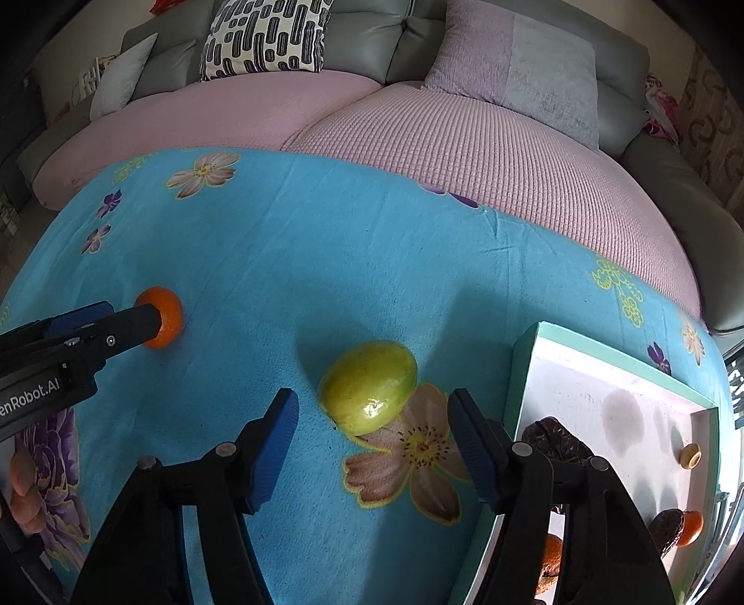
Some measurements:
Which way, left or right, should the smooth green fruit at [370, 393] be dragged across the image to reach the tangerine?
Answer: left
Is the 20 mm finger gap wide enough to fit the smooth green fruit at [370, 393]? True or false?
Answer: false
